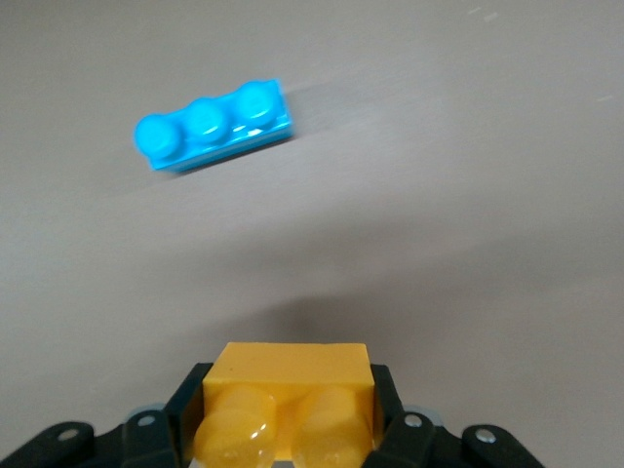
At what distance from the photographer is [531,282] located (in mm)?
290

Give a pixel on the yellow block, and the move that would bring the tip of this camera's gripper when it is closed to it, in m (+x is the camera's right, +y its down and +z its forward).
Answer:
(287, 396), offset (0.000, -0.006, -0.031)

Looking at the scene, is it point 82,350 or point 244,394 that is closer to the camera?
point 244,394

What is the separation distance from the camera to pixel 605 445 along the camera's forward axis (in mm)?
305

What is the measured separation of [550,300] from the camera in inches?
11.47

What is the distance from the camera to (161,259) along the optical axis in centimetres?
28.7

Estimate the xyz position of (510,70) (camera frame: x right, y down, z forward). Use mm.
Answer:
(141, -121, 271)

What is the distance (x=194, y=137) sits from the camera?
0.23 metres

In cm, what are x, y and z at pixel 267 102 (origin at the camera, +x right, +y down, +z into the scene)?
(-2.8, -8.1, 22.6)

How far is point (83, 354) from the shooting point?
295 mm

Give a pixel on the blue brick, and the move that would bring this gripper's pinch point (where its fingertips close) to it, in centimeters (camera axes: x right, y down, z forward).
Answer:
[213,124], offset (-5.1, -13.1, 6.2)

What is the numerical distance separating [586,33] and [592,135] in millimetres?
71

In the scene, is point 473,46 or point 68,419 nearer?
point 473,46

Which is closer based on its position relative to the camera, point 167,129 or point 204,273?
point 167,129

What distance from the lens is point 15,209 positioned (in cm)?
28.2

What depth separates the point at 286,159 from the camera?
27.9 centimetres

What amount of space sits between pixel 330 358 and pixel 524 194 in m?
0.21

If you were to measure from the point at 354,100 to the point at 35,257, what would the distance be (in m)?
0.27

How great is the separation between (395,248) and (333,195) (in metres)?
0.06
